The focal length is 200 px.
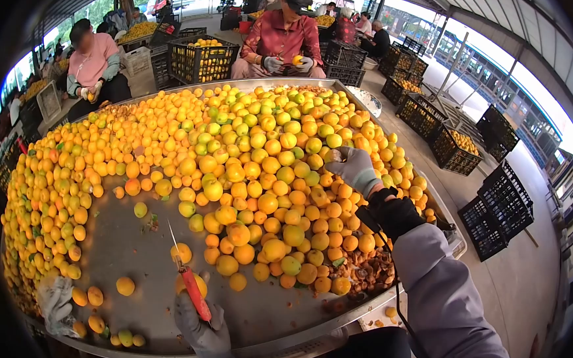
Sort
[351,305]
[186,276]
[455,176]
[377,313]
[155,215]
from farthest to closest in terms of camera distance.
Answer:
[455,176] > [377,313] > [155,215] > [351,305] > [186,276]

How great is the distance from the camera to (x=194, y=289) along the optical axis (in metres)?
0.214

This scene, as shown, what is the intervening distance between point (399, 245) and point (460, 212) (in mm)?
1398

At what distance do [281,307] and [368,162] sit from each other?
1.237 feet

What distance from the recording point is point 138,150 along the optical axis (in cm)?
55.4

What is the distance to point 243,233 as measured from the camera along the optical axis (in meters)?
0.417

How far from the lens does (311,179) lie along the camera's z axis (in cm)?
57.0

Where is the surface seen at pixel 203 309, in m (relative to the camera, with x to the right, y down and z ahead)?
(-0.118, 0.179, 0.221)

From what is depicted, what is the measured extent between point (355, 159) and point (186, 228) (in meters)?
0.447

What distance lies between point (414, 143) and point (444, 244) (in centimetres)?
169.9

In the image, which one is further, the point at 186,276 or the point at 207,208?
the point at 207,208

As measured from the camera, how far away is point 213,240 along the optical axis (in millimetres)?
445

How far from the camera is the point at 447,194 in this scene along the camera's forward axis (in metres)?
1.226

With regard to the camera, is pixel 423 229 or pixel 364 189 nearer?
pixel 423 229

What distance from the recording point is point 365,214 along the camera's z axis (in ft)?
1.321

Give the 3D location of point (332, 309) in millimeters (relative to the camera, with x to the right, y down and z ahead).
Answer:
(102, 305, 391)

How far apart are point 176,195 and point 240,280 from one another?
1.035 feet

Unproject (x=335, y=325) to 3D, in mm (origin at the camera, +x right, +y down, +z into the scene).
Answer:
(100, 313, 341)

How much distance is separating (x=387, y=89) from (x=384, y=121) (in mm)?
742

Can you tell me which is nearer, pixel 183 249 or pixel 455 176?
pixel 183 249

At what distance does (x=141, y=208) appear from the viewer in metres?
0.454

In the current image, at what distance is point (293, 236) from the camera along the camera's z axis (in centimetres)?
45.0

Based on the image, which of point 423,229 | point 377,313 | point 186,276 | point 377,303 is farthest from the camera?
point 377,313
